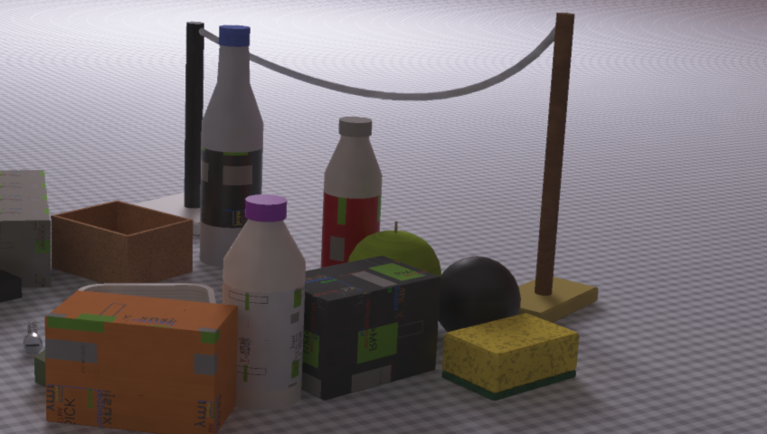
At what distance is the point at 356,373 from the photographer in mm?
1062

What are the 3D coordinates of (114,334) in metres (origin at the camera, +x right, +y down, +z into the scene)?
(-0.185, 0.081, 0.960)

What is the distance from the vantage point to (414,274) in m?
1.102

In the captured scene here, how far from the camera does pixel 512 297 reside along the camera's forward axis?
115.7cm

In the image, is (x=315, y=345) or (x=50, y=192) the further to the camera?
(x=50, y=192)

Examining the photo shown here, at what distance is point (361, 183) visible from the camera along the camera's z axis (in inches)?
49.13

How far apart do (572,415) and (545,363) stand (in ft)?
0.198

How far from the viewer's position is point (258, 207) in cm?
100.1

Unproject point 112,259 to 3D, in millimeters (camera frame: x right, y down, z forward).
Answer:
(-248, 39, 1281)

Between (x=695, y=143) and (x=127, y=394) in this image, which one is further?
(x=695, y=143)

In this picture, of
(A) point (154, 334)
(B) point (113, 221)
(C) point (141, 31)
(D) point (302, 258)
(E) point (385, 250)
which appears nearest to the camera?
(A) point (154, 334)

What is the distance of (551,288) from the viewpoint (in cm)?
127.7

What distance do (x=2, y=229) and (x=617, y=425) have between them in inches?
22.77

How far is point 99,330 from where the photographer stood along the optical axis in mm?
961

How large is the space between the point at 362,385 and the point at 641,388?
0.223 metres

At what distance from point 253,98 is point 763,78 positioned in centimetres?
168.1

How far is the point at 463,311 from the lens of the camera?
1.148 meters
